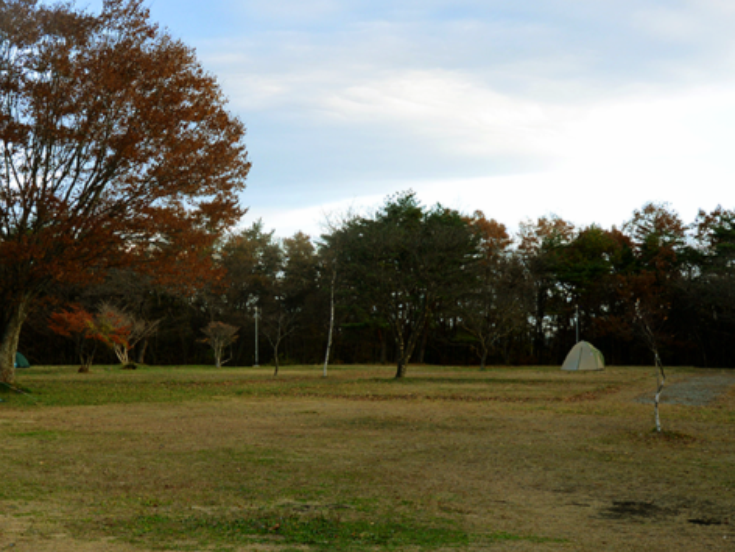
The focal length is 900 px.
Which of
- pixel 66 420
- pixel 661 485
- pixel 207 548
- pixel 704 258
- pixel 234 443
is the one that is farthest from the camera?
pixel 704 258

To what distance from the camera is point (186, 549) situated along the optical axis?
5851 millimetres

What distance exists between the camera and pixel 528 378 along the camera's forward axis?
40907mm

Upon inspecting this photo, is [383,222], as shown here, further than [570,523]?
Yes

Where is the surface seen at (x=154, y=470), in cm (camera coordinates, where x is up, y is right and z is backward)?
(-215, -234, -966)

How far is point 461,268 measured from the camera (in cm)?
4029

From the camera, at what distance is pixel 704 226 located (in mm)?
65528

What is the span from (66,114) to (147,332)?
3041 cm

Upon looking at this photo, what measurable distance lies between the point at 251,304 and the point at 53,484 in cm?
5680

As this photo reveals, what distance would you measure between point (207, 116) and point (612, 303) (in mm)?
46480

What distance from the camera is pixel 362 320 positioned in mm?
63298

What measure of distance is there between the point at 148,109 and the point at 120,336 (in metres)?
26.4

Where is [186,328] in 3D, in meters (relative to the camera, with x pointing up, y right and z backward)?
(-3.69, -12.92, -63.13)

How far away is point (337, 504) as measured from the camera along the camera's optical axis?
309 inches

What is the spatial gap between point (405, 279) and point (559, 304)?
2966 centimetres

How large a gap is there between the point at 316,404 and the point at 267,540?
600 inches

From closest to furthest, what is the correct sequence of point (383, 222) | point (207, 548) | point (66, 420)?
1. point (207, 548)
2. point (66, 420)
3. point (383, 222)

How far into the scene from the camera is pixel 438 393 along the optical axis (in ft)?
89.9

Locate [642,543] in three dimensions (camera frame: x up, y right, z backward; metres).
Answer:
(-1.89, 1.90, -6.63)

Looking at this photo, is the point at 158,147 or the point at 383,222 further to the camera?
the point at 383,222

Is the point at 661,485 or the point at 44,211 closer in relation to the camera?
the point at 661,485

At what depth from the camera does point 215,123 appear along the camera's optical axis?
23524mm

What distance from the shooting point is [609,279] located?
63.0m
